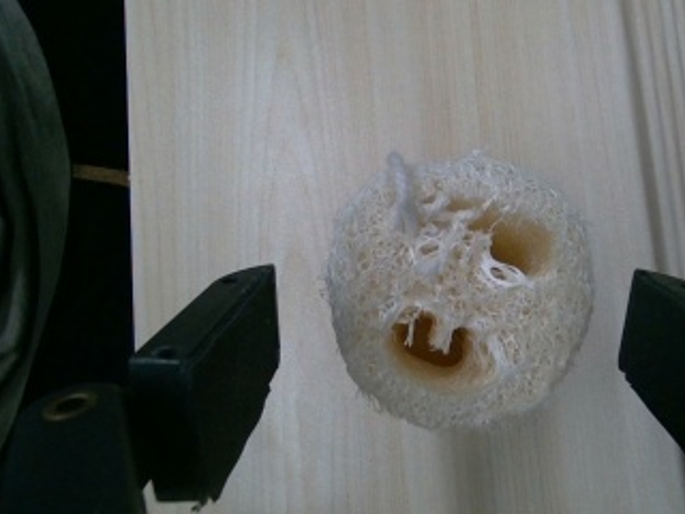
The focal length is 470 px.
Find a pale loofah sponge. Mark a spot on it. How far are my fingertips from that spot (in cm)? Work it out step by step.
Where the fingertips would meet: at (440, 283), depth ≈ 11.2 cm
Pale loofah sponge: at (459, 273), depth ≈ 9.9 cm
Forward = object depth - fingertip depth = 9.9 - 11.2 = -1.3 cm
Right of the fingertips ≈ 0.3 cm
Down from the fingertips ≈ -0.3 cm
Total distance = √(forward² + right² + down²) = √((-1.3)² + 0.3² + (-0.3)²) = 1.4 cm
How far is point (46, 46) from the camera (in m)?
0.307
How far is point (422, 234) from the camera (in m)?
0.099
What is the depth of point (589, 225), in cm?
17.8
